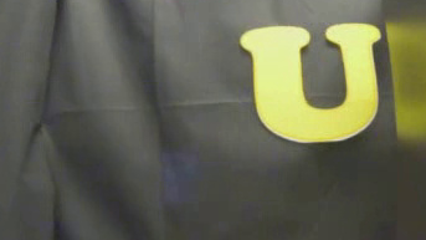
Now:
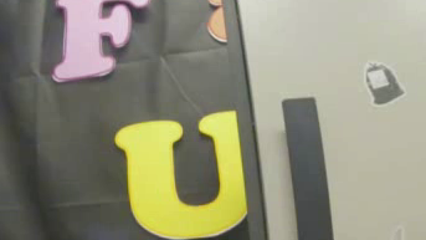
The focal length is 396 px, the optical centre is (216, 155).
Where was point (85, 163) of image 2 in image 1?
[207, 63]
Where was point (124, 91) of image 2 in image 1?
out of view
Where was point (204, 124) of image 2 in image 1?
[331, 33]
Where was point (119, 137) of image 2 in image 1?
[245, 39]
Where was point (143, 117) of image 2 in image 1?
[268, 23]
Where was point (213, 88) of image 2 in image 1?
[335, 2]
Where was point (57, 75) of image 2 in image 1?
out of view
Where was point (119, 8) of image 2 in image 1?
out of view
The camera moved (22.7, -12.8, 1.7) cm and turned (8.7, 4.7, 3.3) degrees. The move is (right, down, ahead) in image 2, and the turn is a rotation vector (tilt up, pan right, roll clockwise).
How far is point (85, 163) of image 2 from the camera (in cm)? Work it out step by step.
In image 1: (207, 63)
Lens distortion: too large to triangulate
Depth ≈ 98.2 cm
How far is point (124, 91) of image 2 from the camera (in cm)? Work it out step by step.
In image 1: out of view, so can't triangulate
Depth ≈ 103.6 cm
